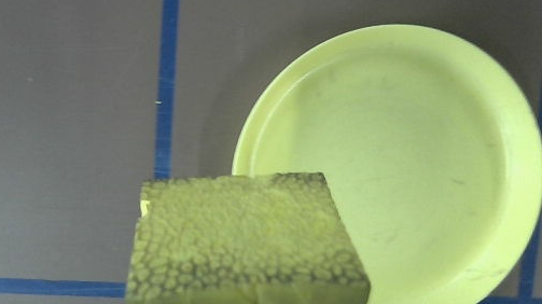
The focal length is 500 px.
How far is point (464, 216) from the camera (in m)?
0.31
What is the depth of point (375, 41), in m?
0.29
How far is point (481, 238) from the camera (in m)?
0.31
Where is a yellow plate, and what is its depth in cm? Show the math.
Location: (420, 133)
Edge pixels: (310, 50), (500, 279)
Span in pixels = sqrt((500 - 310)**2 + (279 - 50)**2) = 298 px
Physical span ~ 18.4 cm
Depth = focal length * physical span / span in pixels = 500 * 18.4 / 298 = 30.9 cm
